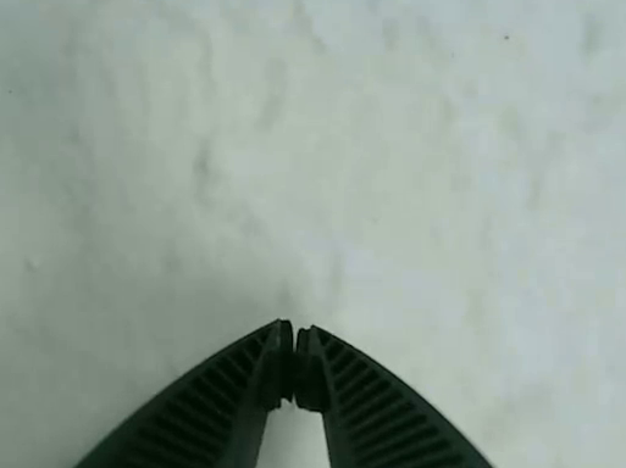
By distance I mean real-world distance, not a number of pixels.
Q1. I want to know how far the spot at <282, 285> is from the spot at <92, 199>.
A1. 55mm

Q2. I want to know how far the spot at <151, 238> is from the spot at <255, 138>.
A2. 39mm

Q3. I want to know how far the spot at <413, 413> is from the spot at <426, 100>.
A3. 90mm

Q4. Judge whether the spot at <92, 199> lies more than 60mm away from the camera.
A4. Yes

